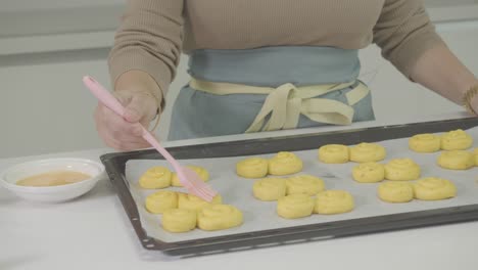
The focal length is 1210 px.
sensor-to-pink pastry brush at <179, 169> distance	1.74 metres
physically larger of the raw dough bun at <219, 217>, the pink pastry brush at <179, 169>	the pink pastry brush
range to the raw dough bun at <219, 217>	1.61 metres
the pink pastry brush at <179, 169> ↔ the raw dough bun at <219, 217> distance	0.16 metres
